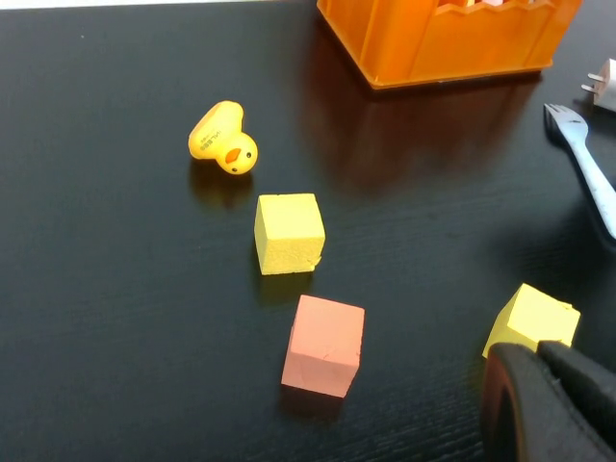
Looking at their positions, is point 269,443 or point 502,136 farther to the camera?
point 502,136

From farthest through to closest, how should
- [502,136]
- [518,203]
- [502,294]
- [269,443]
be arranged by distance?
[502,136], [518,203], [502,294], [269,443]

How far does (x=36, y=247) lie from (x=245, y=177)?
0.145 meters

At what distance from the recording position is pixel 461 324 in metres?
0.364

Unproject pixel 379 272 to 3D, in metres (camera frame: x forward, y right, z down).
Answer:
(0.381, 0.049, 0.022)

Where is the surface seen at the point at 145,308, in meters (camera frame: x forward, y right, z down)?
(0.336, -0.091, 0.040)

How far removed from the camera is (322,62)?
0.527 metres

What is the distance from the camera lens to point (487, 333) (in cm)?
36.3

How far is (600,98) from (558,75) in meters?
0.055

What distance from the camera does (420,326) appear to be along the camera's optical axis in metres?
0.358

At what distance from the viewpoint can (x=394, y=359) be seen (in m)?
0.340

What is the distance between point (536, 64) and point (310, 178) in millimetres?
282

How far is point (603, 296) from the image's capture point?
0.399 m

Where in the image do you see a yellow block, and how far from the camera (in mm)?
[532,318], 334 mm

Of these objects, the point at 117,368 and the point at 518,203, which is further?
the point at 518,203

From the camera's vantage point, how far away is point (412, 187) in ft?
1.442

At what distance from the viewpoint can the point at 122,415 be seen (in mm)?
295

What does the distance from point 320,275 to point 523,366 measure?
0.273m
